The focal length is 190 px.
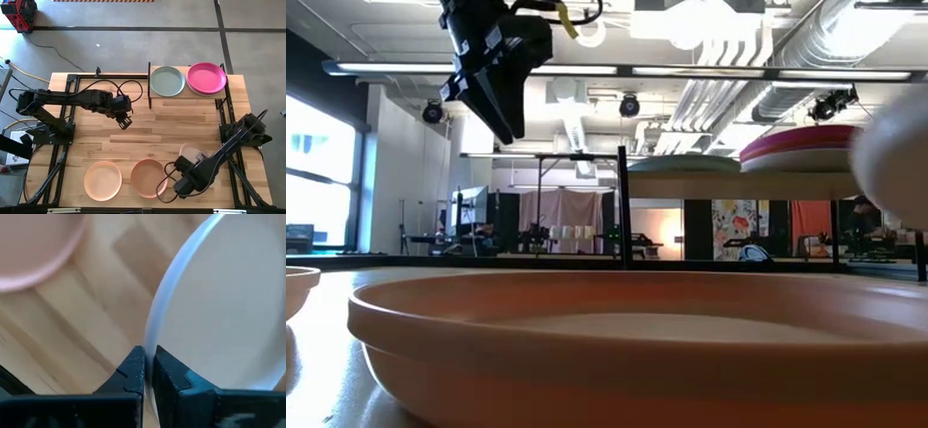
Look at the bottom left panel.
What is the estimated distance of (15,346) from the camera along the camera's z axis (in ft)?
0.68

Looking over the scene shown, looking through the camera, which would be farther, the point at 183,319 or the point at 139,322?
the point at 139,322

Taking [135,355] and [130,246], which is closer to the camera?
[135,355]

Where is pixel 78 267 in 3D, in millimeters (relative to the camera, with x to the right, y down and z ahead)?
(-68, -56, 197)

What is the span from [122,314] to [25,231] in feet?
0.41

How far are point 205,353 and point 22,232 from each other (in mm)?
200

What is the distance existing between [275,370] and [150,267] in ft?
0.51

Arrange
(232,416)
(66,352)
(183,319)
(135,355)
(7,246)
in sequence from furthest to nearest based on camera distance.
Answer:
(66,352) > (7,246) > (183,319) > (135,355) > (232,416)

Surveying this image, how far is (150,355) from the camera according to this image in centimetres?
9.2

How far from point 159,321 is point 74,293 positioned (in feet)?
0.46

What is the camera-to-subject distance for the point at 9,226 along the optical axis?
0.575ft

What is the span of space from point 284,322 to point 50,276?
0.23 m

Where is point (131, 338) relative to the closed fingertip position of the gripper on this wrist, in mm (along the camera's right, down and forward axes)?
(-17, 2, 117)

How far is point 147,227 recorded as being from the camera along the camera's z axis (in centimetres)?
19.8

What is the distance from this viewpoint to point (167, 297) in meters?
0.10

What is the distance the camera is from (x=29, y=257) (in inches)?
7.26

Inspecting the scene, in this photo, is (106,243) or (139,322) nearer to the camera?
(106,243)

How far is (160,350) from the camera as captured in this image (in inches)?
3.77

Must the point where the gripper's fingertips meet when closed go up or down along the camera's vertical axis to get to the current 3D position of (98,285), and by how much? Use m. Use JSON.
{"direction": "up", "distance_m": 0.057}

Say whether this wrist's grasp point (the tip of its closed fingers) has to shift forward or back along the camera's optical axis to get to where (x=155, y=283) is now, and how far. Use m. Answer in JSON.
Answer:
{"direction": "forward", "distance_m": 0.105}

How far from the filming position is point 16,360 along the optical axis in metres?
0.21

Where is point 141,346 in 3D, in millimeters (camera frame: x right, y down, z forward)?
(-1, 14, 103)

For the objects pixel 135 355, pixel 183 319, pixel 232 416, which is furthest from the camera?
pixel 183 319

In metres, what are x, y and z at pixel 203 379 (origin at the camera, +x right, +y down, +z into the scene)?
(0.021, 0.020, 0.068)

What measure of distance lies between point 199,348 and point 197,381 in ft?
0.25

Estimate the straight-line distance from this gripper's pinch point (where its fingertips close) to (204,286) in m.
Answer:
0.06

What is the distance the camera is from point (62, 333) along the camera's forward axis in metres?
0.21
